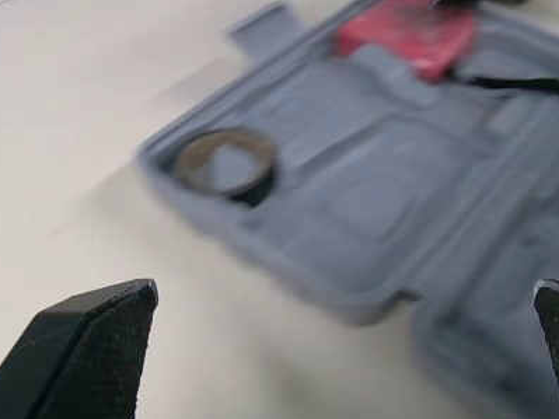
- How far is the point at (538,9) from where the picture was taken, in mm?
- roughly 345 mm
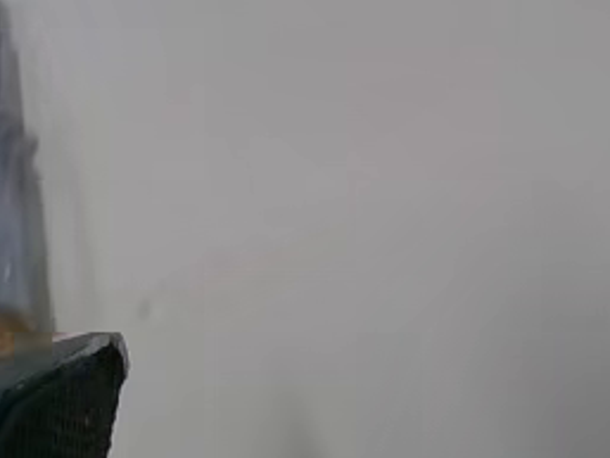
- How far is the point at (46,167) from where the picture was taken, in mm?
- roughly 217 mm
